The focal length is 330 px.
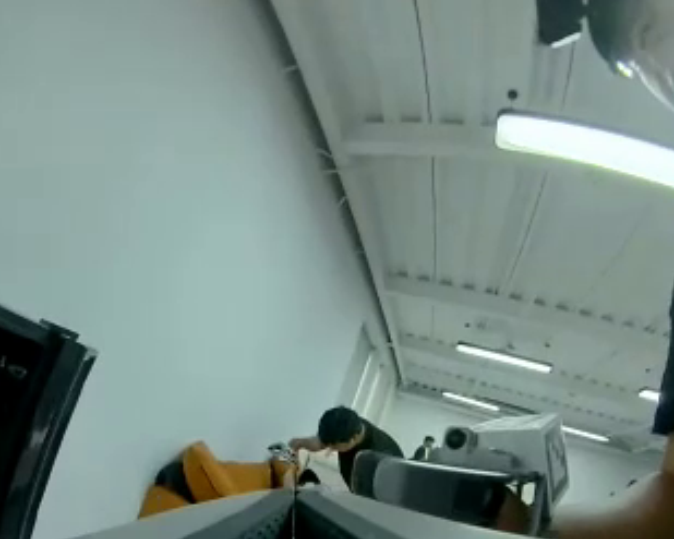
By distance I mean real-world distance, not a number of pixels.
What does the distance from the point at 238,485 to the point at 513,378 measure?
15.190 feet

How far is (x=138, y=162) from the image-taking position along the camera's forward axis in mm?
994

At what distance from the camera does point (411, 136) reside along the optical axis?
196.1cm

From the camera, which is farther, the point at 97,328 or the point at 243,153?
the point at 243,153

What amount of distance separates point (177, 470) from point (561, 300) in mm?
3385

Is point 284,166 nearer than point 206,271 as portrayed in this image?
No

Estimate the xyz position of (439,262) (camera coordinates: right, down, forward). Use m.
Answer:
(0.975, -0.076, 3.166)

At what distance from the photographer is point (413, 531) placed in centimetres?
6.9

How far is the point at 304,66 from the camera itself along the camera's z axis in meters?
1.655

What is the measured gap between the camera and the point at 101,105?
0.833m

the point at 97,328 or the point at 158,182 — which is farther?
the point at 158,182

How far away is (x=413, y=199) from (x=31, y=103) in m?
2.382

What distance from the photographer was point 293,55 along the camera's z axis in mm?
1769

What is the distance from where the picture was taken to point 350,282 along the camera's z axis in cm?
313.4

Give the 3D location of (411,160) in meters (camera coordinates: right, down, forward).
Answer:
(0.510, -0.749, 2.281)

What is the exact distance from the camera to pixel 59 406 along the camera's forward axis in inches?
16.89

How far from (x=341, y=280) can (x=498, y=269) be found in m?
1.412

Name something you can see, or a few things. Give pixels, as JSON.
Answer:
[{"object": "strip light", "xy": [609, 153]}]
